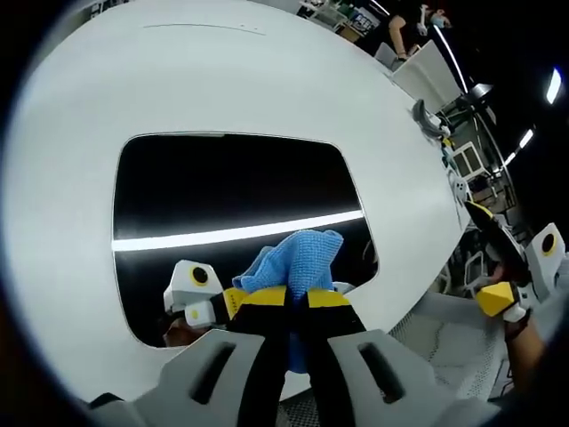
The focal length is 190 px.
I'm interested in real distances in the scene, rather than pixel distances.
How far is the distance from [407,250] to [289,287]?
209 millimetres

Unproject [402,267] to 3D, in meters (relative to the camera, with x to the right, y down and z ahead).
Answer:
(0.149, 0.074, 0.215)

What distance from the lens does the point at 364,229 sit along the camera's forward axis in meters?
0.196

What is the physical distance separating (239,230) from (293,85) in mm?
238

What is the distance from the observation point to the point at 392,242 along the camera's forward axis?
0.719ft

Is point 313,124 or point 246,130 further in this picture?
point 313,124

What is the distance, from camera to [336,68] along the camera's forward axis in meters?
0.381

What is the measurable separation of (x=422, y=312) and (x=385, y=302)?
0.102 meters

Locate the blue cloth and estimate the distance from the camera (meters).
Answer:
[298, 258], 0.118 meters

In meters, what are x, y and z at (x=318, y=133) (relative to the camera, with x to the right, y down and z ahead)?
(0.034, -0.098, 0.221)

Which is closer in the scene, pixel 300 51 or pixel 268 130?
pixel 268 130

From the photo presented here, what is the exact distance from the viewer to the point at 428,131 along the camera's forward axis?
22.10 inches

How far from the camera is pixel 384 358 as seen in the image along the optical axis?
43 mm

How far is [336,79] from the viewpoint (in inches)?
13.18

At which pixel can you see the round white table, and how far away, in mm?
[267,80], 219 mm

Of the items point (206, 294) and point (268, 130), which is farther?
point (268, 130)

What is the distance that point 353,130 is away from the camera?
0.268m

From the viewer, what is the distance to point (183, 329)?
0.296 ft

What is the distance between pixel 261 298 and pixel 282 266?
0.096 ft
